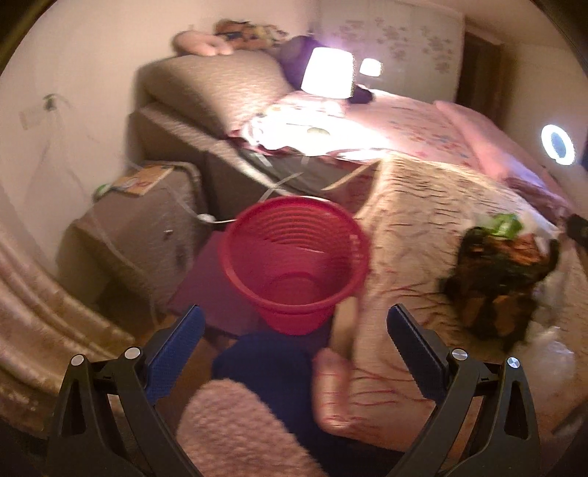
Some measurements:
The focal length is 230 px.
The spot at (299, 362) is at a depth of 24.9 cm.
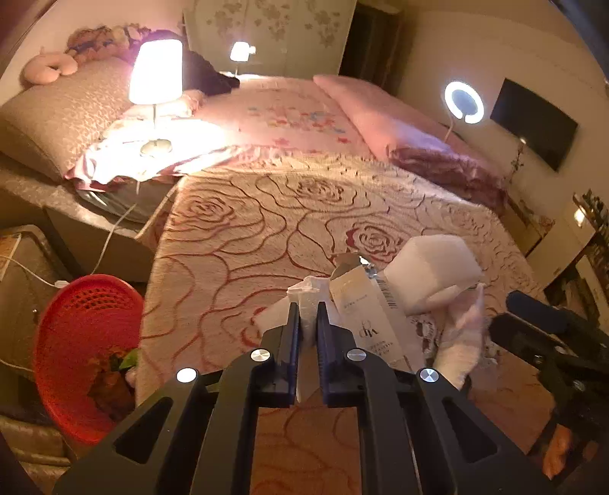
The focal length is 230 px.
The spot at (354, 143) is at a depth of 79.6 cm.
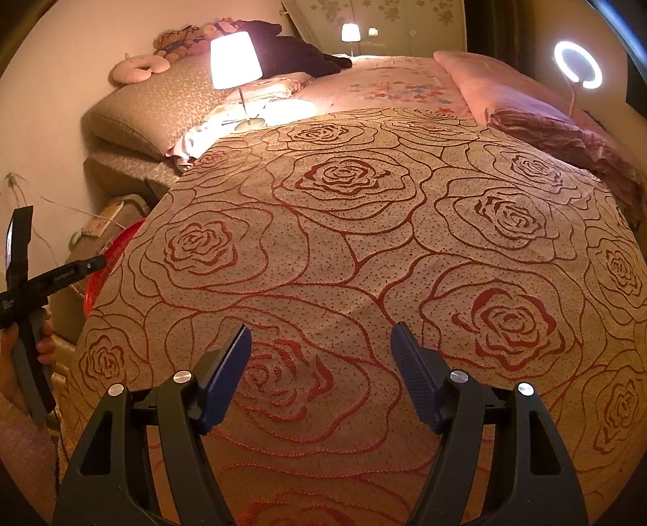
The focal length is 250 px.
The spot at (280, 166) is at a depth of 23.2 cm.
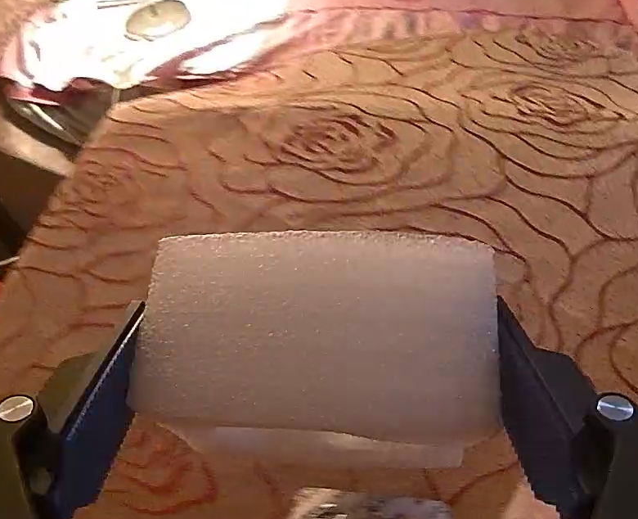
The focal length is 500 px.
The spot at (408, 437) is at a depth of 9.6 cm.
